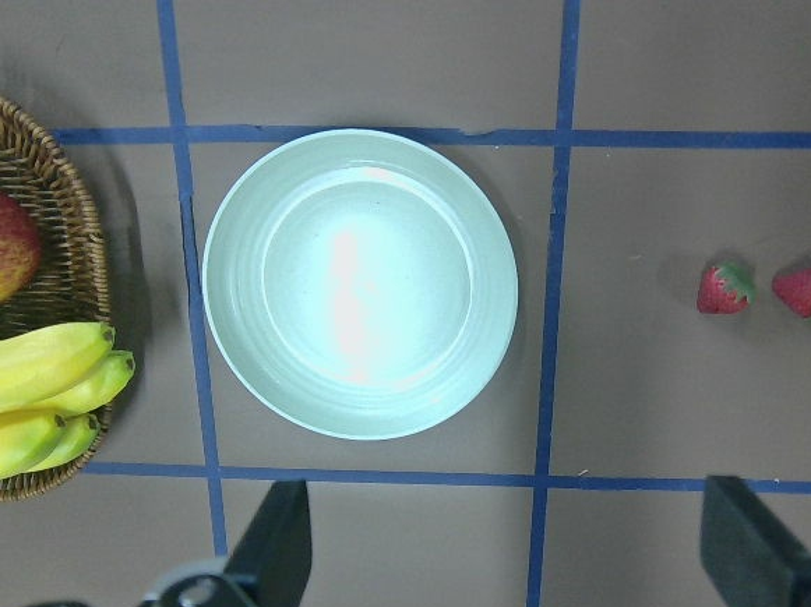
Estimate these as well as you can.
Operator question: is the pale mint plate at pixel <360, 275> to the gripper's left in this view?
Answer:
Yep.
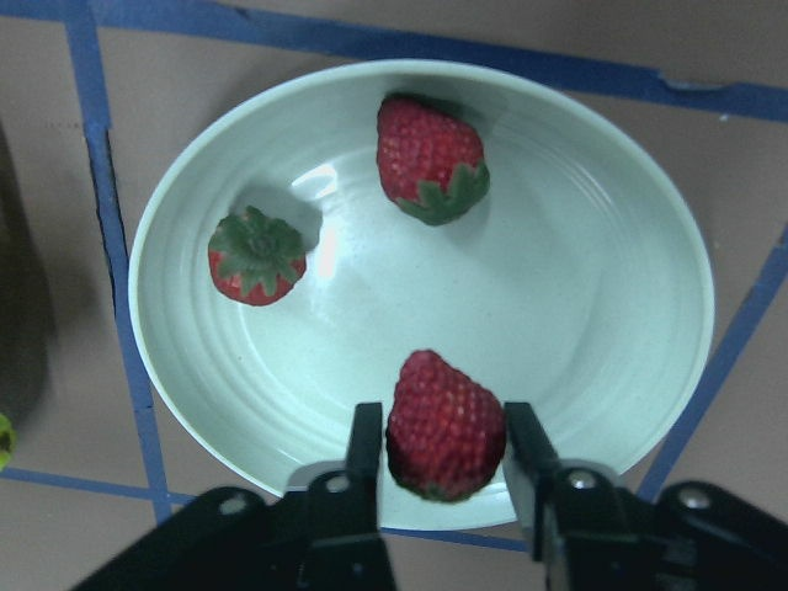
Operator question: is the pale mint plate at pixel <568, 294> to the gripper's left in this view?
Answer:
Nope.
